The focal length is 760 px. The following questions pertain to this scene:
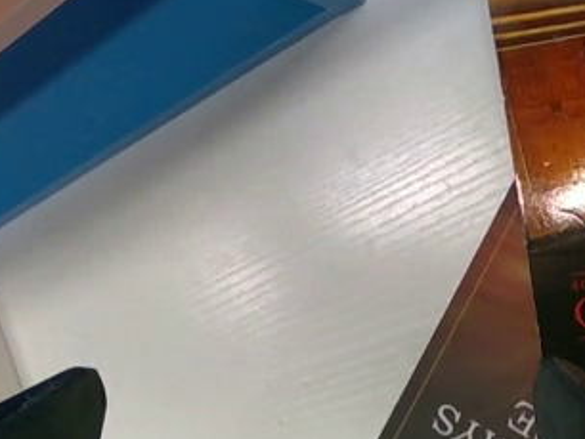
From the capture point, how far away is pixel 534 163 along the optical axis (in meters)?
0.273

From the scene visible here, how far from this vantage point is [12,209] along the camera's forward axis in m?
0.422

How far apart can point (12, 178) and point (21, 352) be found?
102 mm

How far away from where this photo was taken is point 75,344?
423mm

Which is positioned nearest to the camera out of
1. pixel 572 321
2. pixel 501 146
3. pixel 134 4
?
pixel 572 321

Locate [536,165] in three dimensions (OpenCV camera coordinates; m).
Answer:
(0.089, -0.020, 0.273)

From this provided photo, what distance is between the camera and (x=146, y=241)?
15.51 inches

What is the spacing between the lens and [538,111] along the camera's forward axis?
273mm

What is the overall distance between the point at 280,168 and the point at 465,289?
10.3 centimetres

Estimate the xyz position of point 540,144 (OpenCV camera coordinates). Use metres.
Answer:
(0.090, -0.027, 0.273)

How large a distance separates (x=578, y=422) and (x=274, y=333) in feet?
0.829

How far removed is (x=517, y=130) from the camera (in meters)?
0.276

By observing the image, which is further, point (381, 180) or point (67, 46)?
point (67, 46)

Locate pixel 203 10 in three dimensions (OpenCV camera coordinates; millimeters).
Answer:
(-40, -95, 358)

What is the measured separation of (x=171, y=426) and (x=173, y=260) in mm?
89

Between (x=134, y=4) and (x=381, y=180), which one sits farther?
(x=134, y=4)

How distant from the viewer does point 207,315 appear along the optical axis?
37.9 centimetres

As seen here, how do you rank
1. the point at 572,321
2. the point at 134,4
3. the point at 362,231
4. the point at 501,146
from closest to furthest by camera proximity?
the point at 572,321
the point at 501,146
the point at 362,231
the point at 134,4

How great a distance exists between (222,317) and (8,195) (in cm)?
14.3

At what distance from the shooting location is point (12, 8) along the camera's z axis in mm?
230

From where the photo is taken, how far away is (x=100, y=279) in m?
0.411

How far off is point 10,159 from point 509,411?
0.954 ft

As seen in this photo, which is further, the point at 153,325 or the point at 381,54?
the point at 153,325
